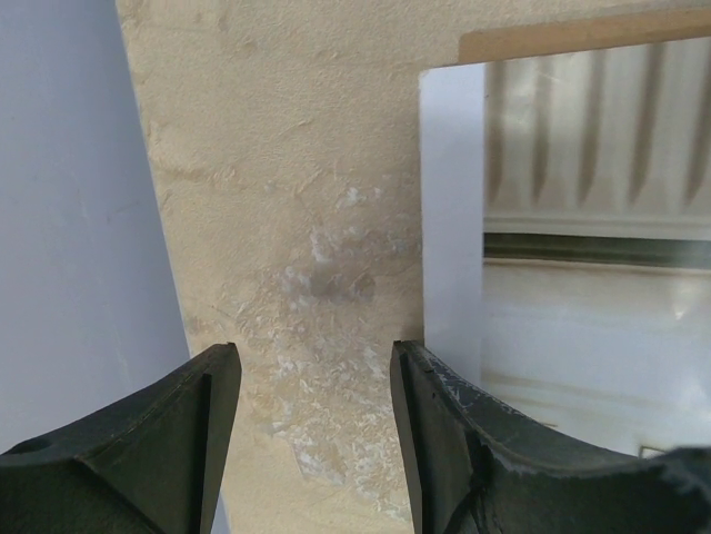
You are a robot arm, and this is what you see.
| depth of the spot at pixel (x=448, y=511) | 9 cm |
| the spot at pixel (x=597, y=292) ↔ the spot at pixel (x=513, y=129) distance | 4 cm |
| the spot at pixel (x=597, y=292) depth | 12 cm |
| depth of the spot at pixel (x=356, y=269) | 15 cm |
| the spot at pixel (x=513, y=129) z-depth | 12 cm |
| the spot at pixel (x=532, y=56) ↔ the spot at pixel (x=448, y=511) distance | 10 cm |
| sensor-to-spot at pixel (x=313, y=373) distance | 17 cm |
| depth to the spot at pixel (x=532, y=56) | 11 cm |
